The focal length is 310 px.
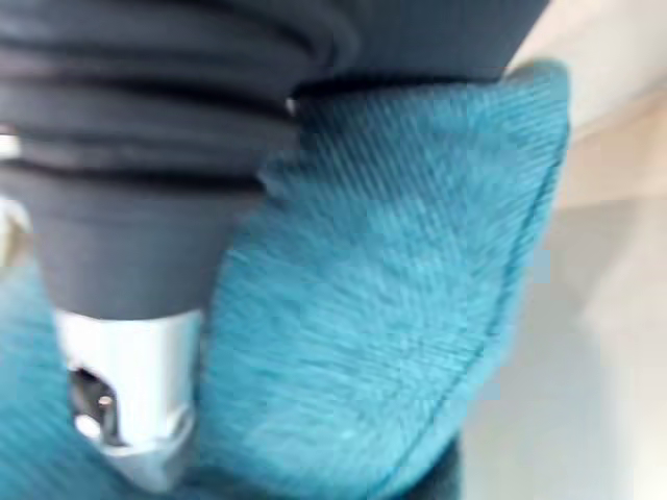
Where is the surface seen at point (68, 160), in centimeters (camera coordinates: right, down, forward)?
(-6.5, -2.5, 7.9)

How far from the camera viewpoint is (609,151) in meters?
0.154

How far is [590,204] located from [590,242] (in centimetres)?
1.9

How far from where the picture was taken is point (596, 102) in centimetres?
16.7

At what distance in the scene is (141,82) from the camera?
2.94 inches

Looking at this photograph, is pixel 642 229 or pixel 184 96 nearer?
pixel 184 96

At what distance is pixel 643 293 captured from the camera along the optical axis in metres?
0.135

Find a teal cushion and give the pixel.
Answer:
[396, 292]

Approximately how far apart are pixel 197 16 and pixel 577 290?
7.67 inches

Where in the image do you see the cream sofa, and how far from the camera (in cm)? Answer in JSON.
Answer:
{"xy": [616, 125], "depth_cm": 15.0}

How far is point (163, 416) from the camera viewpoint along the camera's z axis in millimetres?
114

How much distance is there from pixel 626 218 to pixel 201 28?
0.186 m

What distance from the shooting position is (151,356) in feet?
0.350

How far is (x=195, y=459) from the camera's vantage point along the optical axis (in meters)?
0.129

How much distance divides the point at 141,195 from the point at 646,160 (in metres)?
0.205

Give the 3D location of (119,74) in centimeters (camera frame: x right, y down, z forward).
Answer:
(-4.8, -4.4, 7.3)

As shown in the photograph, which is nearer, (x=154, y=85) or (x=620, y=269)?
(x=154, y=85)

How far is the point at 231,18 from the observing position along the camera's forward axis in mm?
74

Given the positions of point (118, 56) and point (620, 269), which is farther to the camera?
point (620, 269)
